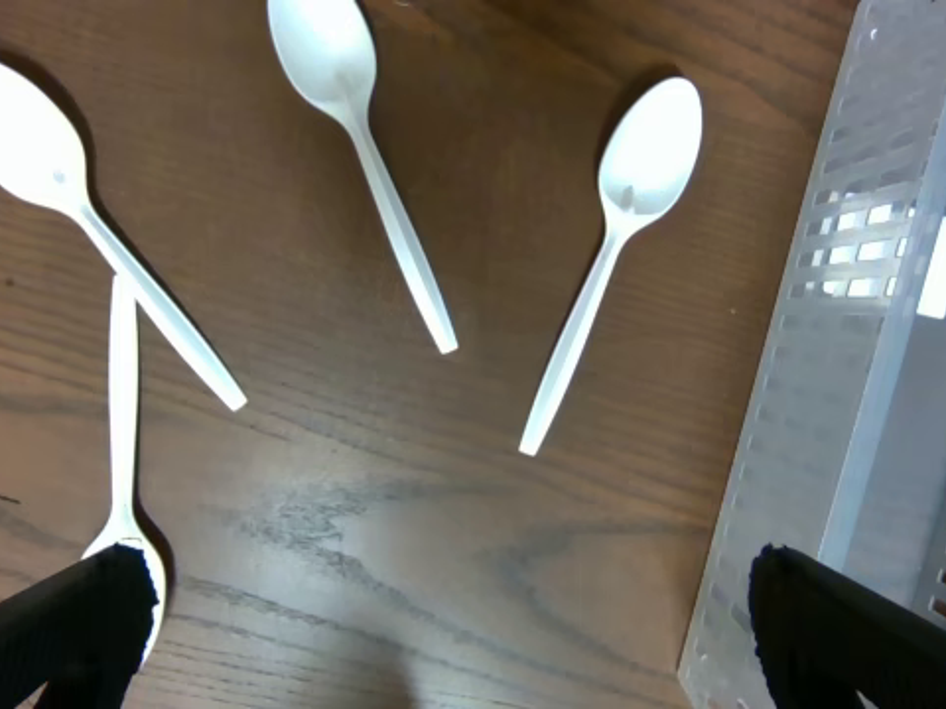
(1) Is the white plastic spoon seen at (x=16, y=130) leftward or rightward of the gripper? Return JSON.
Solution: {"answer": "left"}
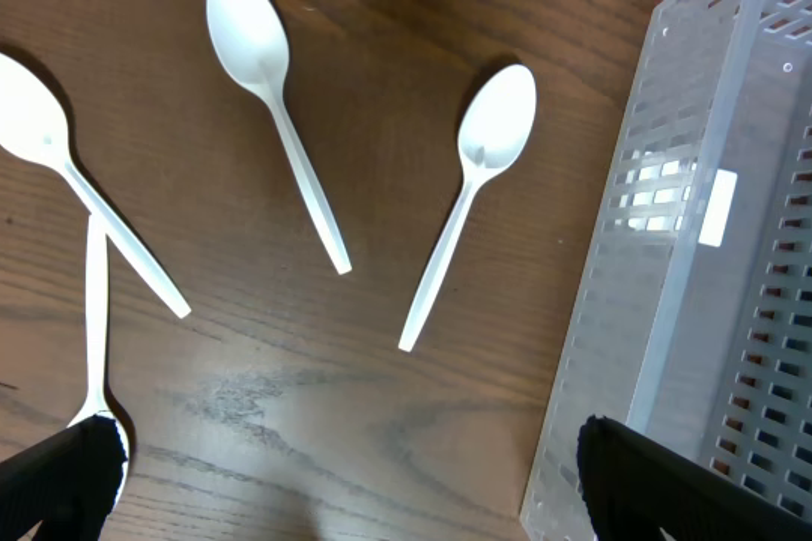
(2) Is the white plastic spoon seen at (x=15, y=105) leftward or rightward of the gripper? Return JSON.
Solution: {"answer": "left"}
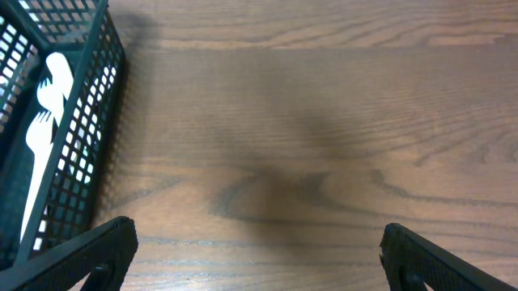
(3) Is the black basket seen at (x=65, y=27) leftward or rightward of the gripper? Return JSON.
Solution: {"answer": "left"}
